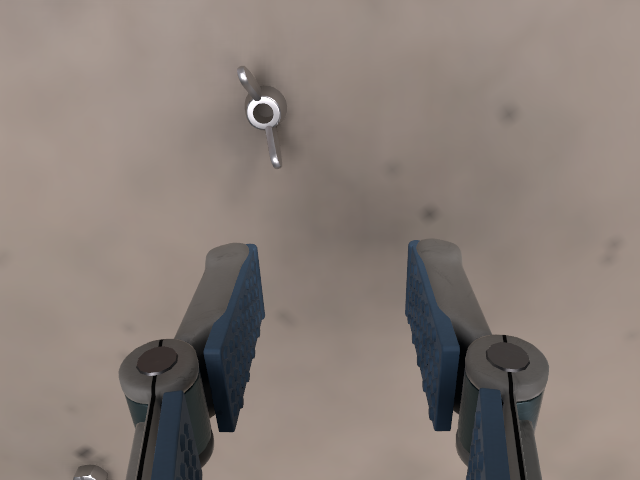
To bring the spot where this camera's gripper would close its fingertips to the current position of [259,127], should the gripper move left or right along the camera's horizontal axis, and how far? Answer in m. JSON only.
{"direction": "left", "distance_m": 0.026}

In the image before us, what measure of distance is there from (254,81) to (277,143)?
0.076 feet

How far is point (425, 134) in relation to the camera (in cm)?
20.0

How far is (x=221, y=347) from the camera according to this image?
10.6 centimetres

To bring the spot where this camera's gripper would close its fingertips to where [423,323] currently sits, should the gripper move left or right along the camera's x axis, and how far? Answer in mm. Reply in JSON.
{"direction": "right", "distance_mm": 20}

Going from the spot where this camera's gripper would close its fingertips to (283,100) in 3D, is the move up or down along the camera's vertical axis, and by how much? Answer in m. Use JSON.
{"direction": "up", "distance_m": 0.069}

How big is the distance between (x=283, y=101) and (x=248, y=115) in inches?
0.56

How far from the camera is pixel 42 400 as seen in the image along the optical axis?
27.5 cm

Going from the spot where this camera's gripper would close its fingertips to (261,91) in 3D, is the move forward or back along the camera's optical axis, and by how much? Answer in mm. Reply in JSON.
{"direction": "forward", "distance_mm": 53}

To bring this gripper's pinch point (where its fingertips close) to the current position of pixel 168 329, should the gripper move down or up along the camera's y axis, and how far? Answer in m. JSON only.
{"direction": "down", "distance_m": 0.025}

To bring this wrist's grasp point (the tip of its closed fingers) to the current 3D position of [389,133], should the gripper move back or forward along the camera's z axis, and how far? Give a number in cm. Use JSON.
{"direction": "forward", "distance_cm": 6.5}

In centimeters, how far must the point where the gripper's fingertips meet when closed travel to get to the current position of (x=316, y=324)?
11.4

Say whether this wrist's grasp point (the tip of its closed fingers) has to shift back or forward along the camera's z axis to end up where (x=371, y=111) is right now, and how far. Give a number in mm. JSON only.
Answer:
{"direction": "forward", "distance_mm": 61}

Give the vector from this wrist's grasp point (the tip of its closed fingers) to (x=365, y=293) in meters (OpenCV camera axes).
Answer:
(0.017, 0.007, 0.102)

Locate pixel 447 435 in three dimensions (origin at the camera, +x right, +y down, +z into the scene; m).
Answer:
(0.069, 0.105, 0.282)

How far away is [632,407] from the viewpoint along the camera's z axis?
0.883ft

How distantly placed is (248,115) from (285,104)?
0.58 inches

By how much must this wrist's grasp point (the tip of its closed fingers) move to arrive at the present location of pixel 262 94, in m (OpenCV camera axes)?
(-0.024, -0.070, 0.051)

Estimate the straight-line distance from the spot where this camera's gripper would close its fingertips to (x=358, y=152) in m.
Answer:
0.087

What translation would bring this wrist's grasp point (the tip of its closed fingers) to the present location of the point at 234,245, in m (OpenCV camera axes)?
(-0.026, -0.016, 0.004)
